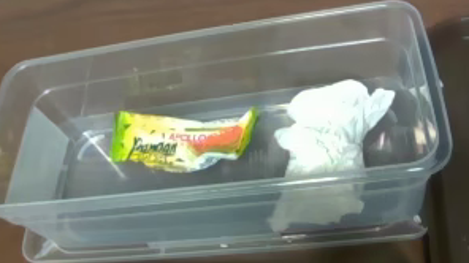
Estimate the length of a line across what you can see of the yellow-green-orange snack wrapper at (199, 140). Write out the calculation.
Physical size ≈ 11.9 cm
Edge pixels: (112, 142), (249, 139)
Apparent size = sqrt((249 - 112)^2 + (142 - 139)^2) = 137 px
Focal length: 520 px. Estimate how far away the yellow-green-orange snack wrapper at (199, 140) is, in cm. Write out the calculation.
Distance = focal length * physical size / apparent size = 520 * 11.9 / 137 = 45.2 cm
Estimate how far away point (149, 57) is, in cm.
40.5
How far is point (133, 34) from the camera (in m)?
0.55
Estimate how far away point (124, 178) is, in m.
0.44
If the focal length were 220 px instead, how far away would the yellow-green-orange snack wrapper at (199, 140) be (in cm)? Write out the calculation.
Distance = focal length * physical size / apparent size = 220 * 11.9 / 137 = 19.1 cm
